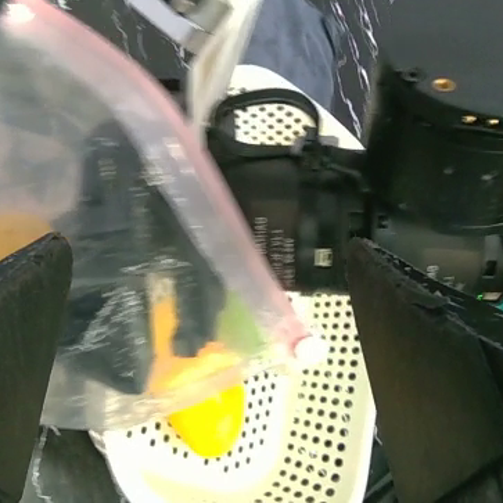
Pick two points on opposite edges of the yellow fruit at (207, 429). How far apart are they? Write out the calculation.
Real size ≈ 4.8 cm
Opposite edges: (184, 441), (243, 413)
Size in pixels = sqrt((243 - 184)^2 + (441 - 413)^2) = 65 px
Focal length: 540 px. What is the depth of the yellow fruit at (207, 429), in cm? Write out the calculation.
Distance from the camera = focal length * real size / size in pixels = 540 * 4.8 / 65 = 39.9 cm
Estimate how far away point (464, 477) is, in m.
0.075
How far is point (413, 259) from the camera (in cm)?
18.1
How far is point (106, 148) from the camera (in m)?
0.168
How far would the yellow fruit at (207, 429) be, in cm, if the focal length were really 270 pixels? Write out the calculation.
Distance from the camera = focal length * real size / size in pixels = 270 * 4.8 / 65 = 19.9 cm
